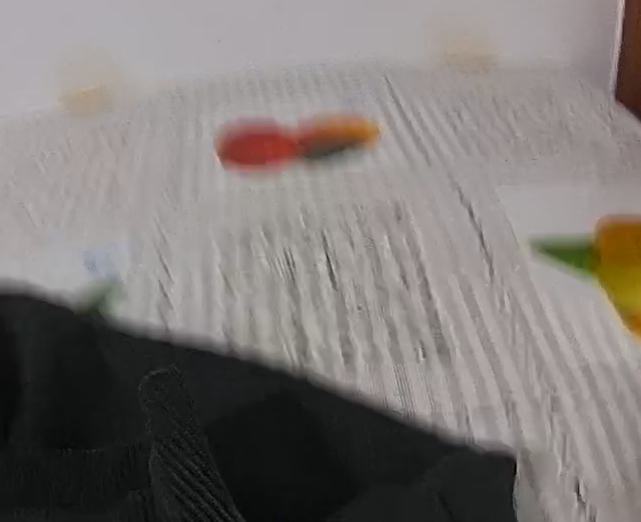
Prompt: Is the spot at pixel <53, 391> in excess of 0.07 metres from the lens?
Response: Yep

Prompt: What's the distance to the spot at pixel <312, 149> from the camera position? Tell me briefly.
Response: Estimated at 0.288 metres.

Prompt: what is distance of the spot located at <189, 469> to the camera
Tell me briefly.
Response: It's roughly 0.125 metres from the lens.

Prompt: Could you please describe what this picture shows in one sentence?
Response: A dark piece of fabric with a ribbed part lies in front of a pale, streaky-looking surface, with blurry red, orange, yellow and green shapes beyond it.

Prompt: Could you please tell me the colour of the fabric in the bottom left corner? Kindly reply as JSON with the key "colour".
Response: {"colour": "black"}

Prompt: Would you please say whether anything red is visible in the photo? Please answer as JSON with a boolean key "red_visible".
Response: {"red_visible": true}

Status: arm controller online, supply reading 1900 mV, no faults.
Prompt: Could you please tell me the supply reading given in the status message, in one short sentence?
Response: The supply reading is 1900 mV.

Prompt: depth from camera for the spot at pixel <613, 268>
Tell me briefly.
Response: 0.219 metres, roughly.

